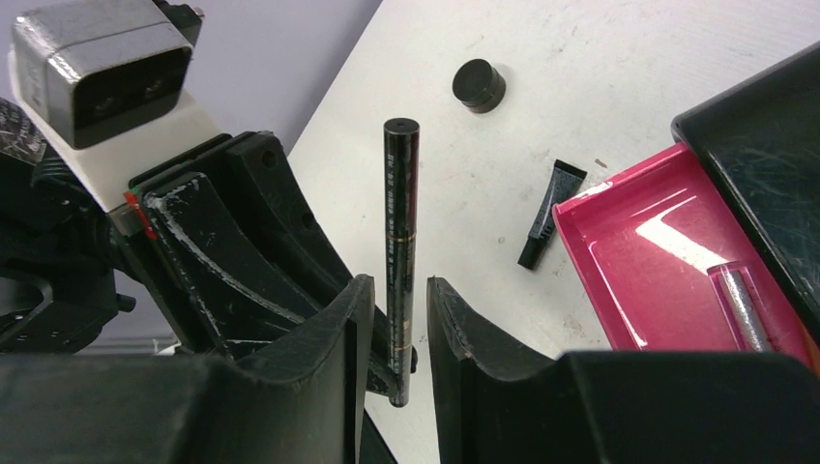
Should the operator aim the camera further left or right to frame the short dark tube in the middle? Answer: right
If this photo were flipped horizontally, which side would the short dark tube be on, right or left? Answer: left
